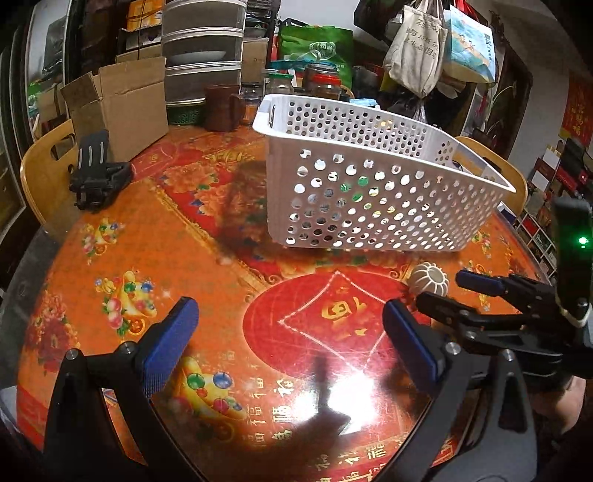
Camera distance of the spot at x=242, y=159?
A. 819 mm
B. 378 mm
B. 378 mm
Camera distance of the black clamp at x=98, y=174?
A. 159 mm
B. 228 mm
B. 228 mm
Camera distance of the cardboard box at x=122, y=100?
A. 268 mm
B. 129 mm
A. 268 mm
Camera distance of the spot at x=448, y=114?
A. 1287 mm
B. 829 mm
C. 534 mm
B. 829 mm
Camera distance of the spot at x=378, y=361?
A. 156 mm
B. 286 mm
A. 156 mm
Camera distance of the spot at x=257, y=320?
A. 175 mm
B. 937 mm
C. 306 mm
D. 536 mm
A. 175 mm
